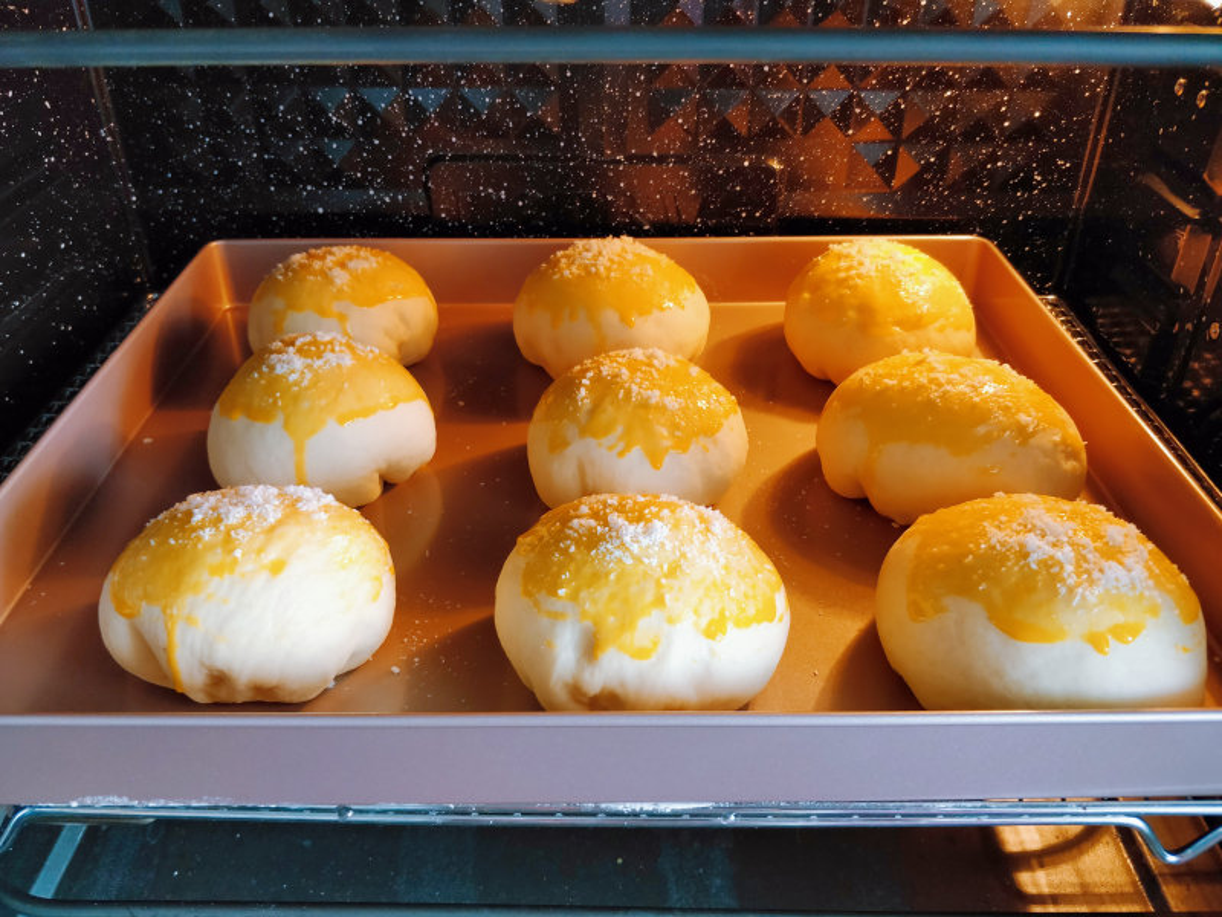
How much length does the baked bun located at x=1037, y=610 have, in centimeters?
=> 8.5 centimeters
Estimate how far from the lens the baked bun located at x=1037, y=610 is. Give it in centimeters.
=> 38.2 centimeters
